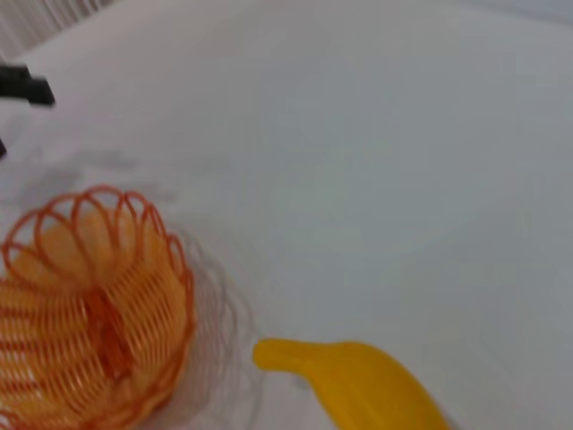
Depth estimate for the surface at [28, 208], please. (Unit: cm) 45.0 centimeters.
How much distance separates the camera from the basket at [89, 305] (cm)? 34.3 centimeters.
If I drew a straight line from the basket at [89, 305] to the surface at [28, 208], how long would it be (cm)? 15.4 centimeters.
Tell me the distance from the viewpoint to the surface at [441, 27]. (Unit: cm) 46.5 centimeters.
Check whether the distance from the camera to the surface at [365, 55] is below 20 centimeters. No.
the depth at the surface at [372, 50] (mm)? 471 millimeters.
